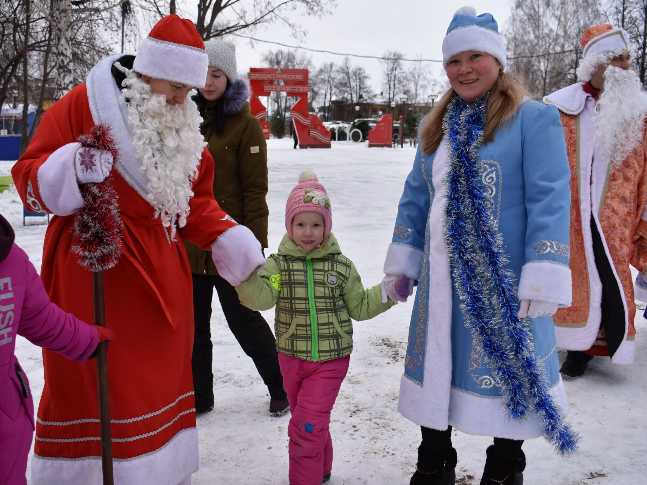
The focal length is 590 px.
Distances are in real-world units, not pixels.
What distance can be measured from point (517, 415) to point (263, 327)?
1585 mm

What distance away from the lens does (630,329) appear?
3.67 m

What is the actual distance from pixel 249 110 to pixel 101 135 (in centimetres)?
155

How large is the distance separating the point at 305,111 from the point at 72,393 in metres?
28.3

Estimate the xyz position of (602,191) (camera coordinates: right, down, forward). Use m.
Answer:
(1.74, -0.32, 3.70)

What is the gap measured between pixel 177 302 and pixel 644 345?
11.9 ft

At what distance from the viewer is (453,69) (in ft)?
7.54

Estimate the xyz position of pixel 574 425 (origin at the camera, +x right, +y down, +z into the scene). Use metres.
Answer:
(1.34, 0.98, 3.16)

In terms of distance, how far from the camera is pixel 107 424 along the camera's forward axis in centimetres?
201

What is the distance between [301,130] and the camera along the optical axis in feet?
97.1

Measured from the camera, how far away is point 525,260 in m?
2.20

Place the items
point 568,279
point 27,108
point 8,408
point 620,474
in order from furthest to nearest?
point 27,108 > point 620,474 > point 568,279 > point 8,408

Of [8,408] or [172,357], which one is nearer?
[8,408]

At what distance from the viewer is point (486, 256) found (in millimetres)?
2157

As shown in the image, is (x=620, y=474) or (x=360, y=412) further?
(x=360, y=412)

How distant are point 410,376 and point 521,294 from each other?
0.58 metres

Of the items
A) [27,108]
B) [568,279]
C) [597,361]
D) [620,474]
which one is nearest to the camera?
[568,279]

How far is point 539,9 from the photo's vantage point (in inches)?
1315

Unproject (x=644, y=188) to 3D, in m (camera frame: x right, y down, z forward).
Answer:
(2.02, -0.34, 3.74)

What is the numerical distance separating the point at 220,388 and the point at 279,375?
489 millimetres

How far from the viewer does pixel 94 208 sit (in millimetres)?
1976

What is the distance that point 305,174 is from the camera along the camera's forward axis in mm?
2870

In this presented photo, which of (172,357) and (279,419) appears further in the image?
(279,419)
